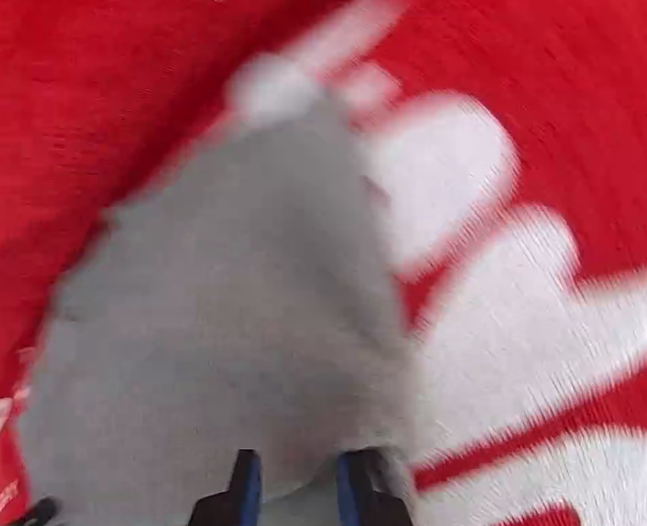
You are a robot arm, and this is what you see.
The additional distance from the camera to the spot at (125,212), beyond the spot at (378,437), is 132 millimetres.
From where the picture was taken, the spot at (390,336) is about 128 millimetres away.
The spot at (360,89) and the spot at (397,387) are 116 millimetres apart.
The depth of the spot at (204,251) is 185 millimetres.
